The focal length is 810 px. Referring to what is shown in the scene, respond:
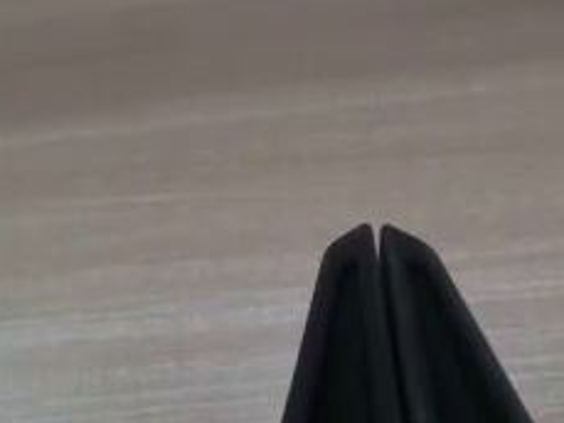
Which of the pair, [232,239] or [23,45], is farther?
[23,45]

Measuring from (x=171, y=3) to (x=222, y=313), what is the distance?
0.221m

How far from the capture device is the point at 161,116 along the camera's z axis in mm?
459

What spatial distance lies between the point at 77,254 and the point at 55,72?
131 millimetres

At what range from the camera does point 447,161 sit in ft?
1.402

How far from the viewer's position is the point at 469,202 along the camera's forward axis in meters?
0.411

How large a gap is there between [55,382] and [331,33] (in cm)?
25.5

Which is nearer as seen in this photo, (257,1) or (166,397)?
(166,397)

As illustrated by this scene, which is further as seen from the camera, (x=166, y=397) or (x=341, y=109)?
(x=341, y=109)

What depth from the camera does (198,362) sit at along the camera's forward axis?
0.371 meters

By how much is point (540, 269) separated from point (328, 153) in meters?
0.126

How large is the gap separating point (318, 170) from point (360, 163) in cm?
2.3

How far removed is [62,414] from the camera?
361 mm

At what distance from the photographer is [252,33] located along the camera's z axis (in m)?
0.493

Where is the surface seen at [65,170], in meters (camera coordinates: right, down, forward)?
(-0.116, -0.021, 0.442)

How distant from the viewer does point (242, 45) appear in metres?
0.488

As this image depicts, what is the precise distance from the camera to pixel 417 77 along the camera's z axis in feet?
1.514

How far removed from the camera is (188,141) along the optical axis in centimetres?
44.8

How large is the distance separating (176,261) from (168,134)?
8.3 cm

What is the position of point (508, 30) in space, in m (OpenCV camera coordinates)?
(0.132, -0.104, 0.478)

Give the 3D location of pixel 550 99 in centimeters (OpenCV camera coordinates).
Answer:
(14.8, -6.1, 44.7)
